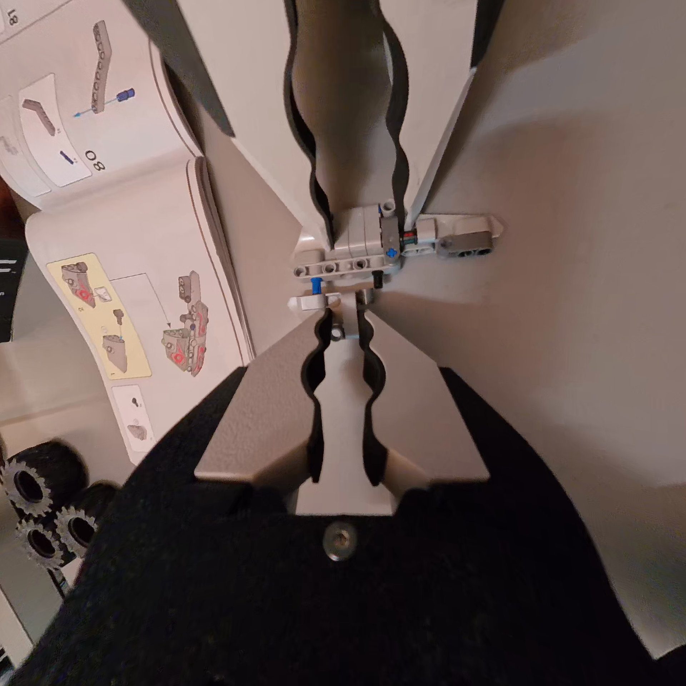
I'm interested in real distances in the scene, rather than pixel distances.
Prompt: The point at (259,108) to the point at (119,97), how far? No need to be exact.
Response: My estimate is 12 cm.

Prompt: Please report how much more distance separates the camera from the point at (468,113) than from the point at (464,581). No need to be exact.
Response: By about 9 cm.

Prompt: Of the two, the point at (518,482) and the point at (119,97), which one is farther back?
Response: The point at (119,97) sits farther back.

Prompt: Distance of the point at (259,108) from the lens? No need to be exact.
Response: Somewhere near 9 cm.

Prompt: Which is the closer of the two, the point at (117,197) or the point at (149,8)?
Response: The point at (149,8), I think.

